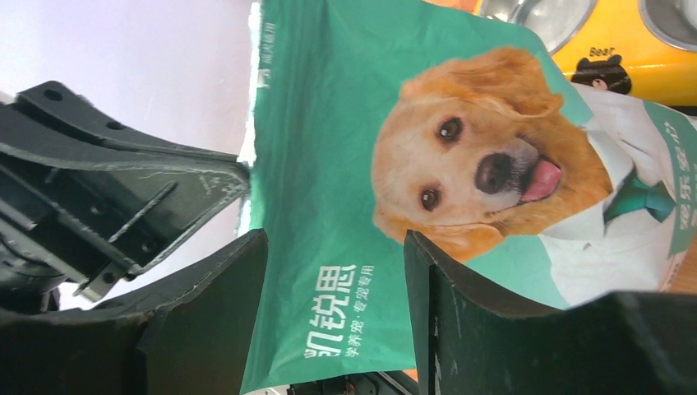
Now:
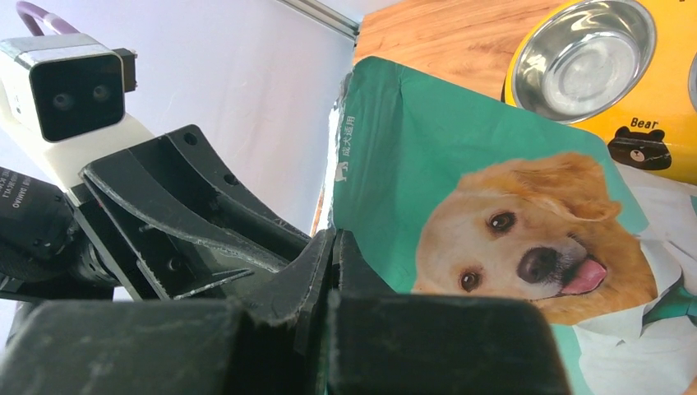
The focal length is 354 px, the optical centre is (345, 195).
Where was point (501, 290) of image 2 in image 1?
[462, 205]
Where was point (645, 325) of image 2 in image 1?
[606, 223]
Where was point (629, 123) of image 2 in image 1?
[588, 54]
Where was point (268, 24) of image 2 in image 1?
[236, 18]
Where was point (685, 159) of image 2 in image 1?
[644, 80]
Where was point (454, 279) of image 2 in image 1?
[413, 199]
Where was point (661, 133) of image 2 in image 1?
[618, 58]
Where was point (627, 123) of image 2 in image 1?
[586, 54]
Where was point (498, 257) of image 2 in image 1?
[454, 170]
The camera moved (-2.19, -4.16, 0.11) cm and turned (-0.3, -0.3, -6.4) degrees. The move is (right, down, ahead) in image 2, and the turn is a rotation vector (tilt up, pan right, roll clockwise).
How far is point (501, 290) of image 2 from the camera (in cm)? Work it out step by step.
Match in image 1: (462, 205)
Lens distortion: small
Without the rotation = (462, 205) rotated by (0.3, 0.3, 6.4) degrees = (462, 216)
Parallax in y = 216 − 290 = -74 px
Pixels from centre = 216 − 195 = 21 px
Depth = (focal length × move down − pixels from centre × move ahead) / parallax = (354 × (-4.16) − 21 × 0.11) / (-74) = (-1472.64 − 2.31) / (-74) = -1474.95 / (-74) = 19.9 cm
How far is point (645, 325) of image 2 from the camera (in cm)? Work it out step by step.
Match in image 1: (606, 223)
Lens distortion: small
Without the rotation = (606, 223) rotated by (0.3, 0.3, 6.4) degrees = (604, 250)
Parallax in y = 250 − 325 = -75 px
Pixels from centre = 250 − 195 = 55 px
Depth = (focal length × move down − pixels from centre × move ahead) / parallax = (354 × (-4.16) − 55 × 0.11) / (-75) = (-1472.64 − 6.05) / (-75) = -1478.69 / (-75) = 19.7 cm
